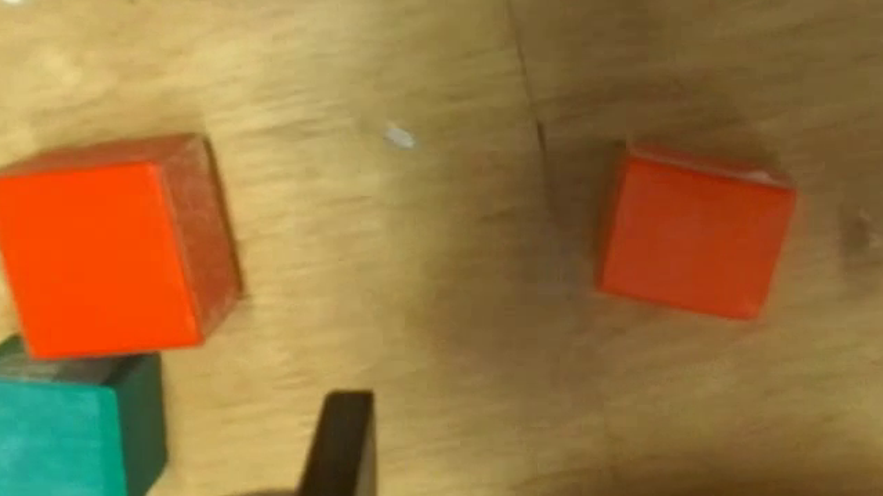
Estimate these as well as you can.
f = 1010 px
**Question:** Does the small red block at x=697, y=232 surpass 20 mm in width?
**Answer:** yep

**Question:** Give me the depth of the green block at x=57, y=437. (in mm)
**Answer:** approximately 213 mm

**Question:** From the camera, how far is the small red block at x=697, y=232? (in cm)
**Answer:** approximately 19.2 cm

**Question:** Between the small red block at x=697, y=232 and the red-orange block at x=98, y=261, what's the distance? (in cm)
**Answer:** approximately 11.4 cm

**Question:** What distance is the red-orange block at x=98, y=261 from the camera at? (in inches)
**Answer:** approximately 7.6 in

